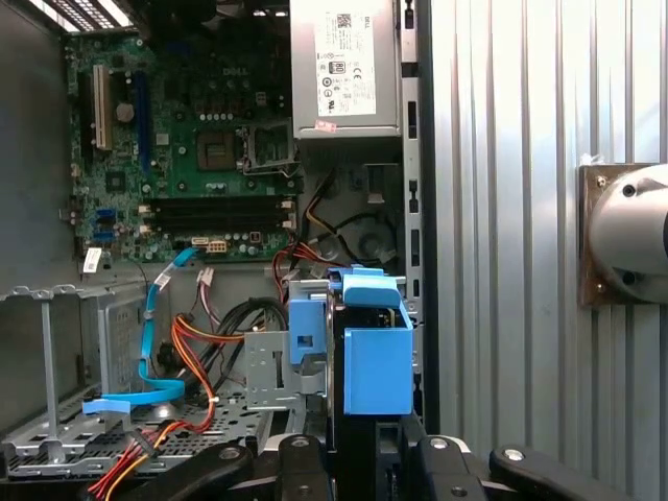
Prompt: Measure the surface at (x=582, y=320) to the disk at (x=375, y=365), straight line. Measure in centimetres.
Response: about 45.3 centimetres

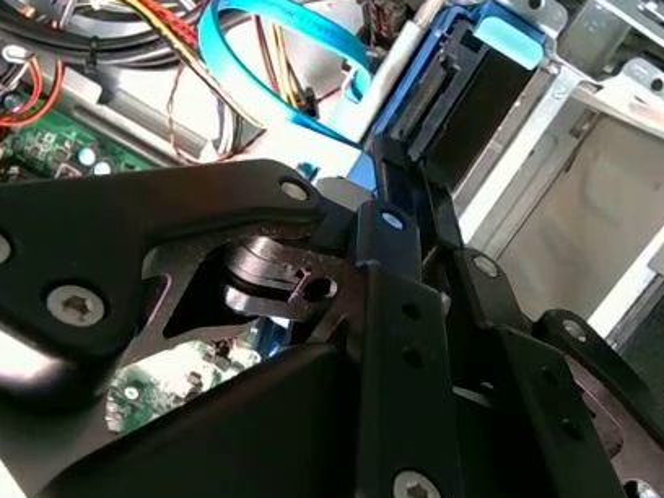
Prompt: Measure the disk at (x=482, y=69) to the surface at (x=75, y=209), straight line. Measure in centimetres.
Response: about 11.0 centimetres

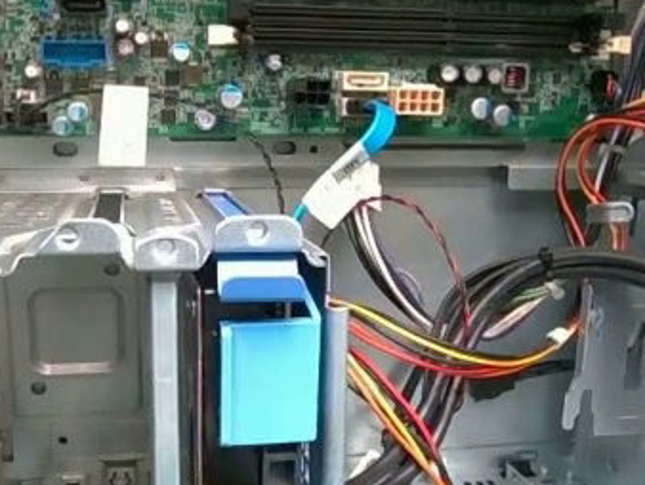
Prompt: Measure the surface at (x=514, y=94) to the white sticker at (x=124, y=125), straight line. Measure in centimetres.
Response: about 16.3 centimetres

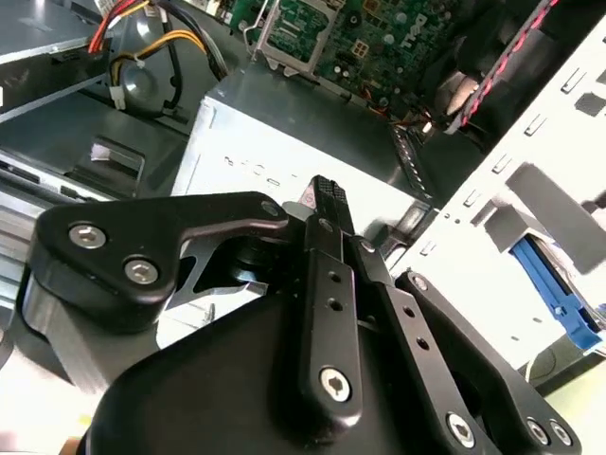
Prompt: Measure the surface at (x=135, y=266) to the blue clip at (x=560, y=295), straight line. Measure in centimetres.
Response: about 33.6 centimetres

